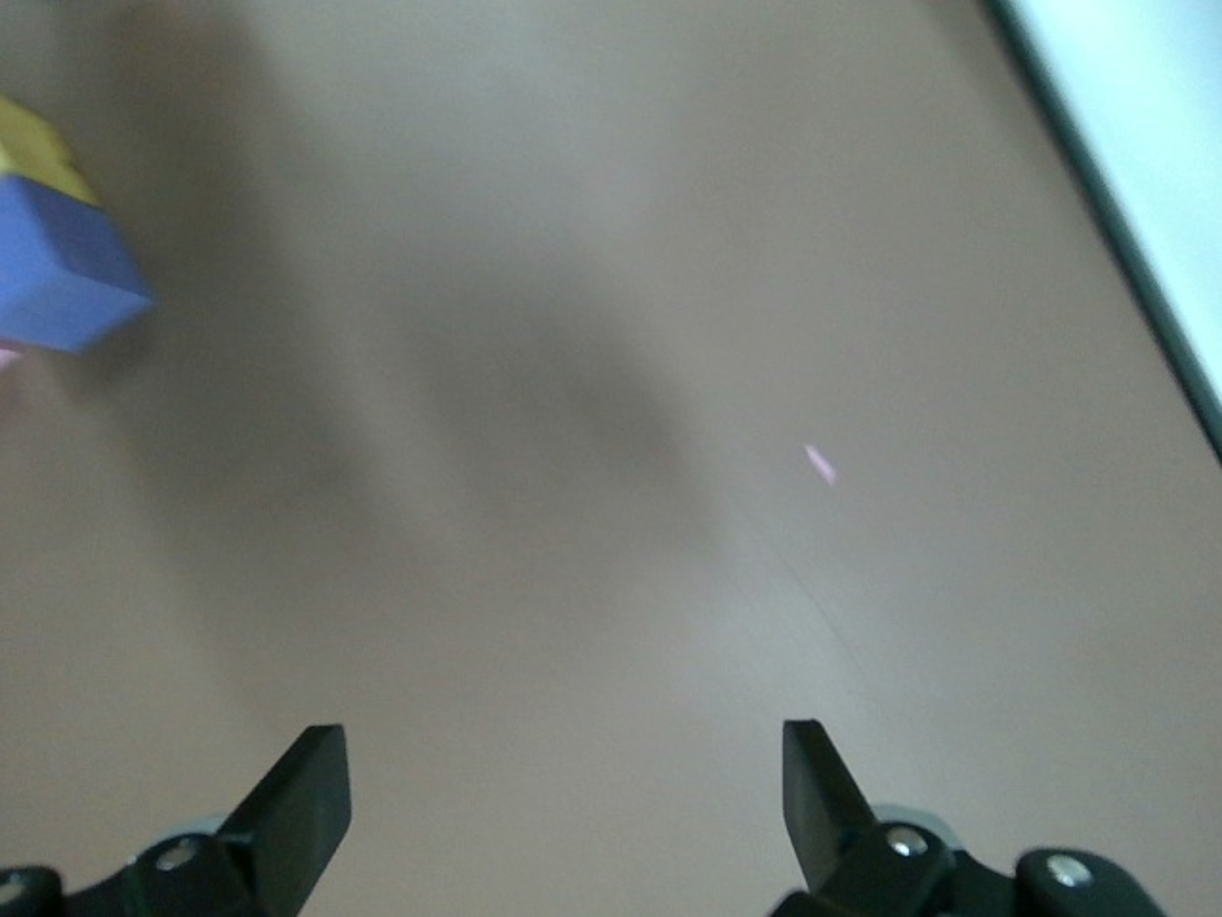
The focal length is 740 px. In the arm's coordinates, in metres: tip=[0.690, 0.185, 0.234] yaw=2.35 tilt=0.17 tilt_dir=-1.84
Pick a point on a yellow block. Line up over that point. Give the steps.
Yellow block: pixel (35, 153)
Spot straight below the gripper: (629, 586)
Gap right in the image: about -0.317 m
Gap up in the image: about 0.238 m
Image right, in the arm's axes = (cos(yaw), sin(yaw)) = (cos(2.35), sin(2.35)) = (-0.703, 0.711)
Image up, in the arm's axes = (-sin(yaw), cos(yaw)) = (-0.711, -0.703)
Move = gap right * image right + gap up * image up = -0.317 * (-0.703, 0.711) + 0.238 * (-0.711, -0.703) = (0.054, -0.393) m
Goal = tip + move = (0.690, 0.185) + (0.054, -0.393) = (0.744, -0.208) m
Length of the move = sqrt(0.054^2 + (-0.393)^2) = 0.397 m
Lined up before moving (within 0.02 m)? 0.397 >= 0.02, so no
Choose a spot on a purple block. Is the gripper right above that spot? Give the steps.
Purple block: pixel (69, 277)
Spot straight below the gripper: (629, 586)
Gap right in the image: about -0.279 m
Gap up in the image: about 0.163 m
Image right, in the arm's axes = (cos(yaw), sin(yaw)) = (cos(2.35), sin(2.35)) = (-0.703, 0.711)
Image up, in the arm's axes = (-sin(yaw), cos(yaw)) = (-0.711, -0.703)
Move = gap right * image right + gap up * image up = -0.279 * (-0.703, 0.711) + 0.163 * (-0.711, -0.703) = (0.080, -0.313) m
Goal = tip + move = (0.690, 0.185) + (0.080, -0.313) = (0.770, -0.128) m
Length of the move = sqrt(0.080^2 + (-0.313)^2) = 0.323 m
Lined up (within 0.02 m)? 0.323 >= 0.02, so no
